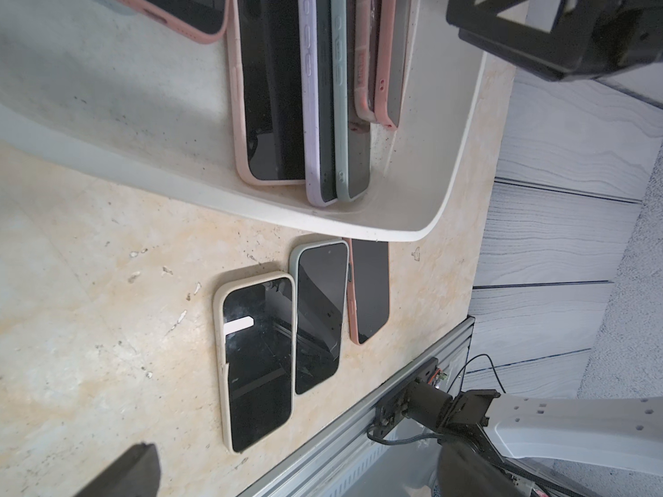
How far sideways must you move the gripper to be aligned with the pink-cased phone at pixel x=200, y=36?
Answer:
Left by 4.8 centimeters
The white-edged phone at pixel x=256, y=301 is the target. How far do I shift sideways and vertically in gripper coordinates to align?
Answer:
Left by 2.5 centimeters and down by 3.5 centimeters
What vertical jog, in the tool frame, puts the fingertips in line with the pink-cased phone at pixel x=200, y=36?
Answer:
Up by 12.7 centimeters
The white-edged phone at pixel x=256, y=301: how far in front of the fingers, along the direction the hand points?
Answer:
Around 14.7 centimeters
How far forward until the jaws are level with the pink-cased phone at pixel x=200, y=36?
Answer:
Around 14.2 centimeters
